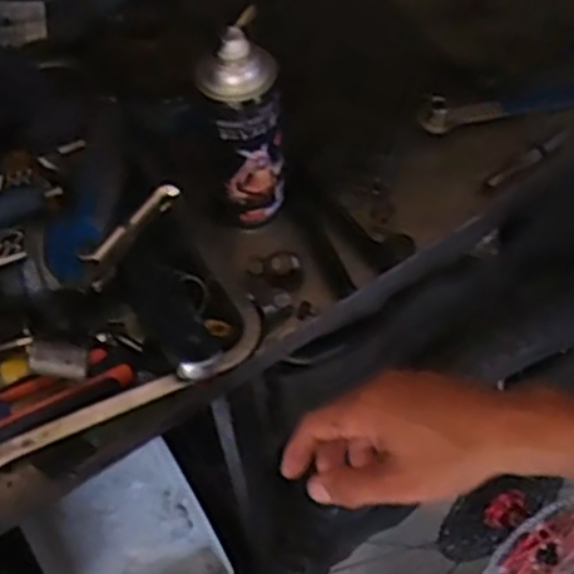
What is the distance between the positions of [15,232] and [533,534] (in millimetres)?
751

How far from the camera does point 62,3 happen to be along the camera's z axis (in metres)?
0.752

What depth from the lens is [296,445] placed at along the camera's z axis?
53.0 centimetres

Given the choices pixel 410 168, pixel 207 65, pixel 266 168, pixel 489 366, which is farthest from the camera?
pixel 489 366

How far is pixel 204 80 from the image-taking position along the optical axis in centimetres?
60.8

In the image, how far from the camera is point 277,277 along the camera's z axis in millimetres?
684

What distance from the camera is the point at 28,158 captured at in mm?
646

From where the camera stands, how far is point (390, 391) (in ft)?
1.621

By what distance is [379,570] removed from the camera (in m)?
1.085

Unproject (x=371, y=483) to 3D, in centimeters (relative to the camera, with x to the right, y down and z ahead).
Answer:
(5.0, 11.7, 48.4)

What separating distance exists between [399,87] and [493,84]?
0.092 meters

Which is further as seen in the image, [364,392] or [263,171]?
[263,171]

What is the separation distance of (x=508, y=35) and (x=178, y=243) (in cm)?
44.9

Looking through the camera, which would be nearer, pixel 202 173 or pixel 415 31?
pixel 202 173

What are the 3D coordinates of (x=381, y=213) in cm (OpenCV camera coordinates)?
(8.3, -6.5, 72.7)

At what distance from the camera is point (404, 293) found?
74.4cm

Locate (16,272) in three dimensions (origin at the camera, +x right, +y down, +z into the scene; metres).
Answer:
(-0.181, -0.010, 0.539)

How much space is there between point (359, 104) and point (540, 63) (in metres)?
0.194

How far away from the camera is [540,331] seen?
85.4 centimetres

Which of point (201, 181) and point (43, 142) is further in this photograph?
point (201, 181)

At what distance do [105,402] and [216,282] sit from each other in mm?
129

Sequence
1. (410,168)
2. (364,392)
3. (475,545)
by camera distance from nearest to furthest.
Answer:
(364,392), (410,168), (475,545)

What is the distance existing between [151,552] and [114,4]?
84.5 cm
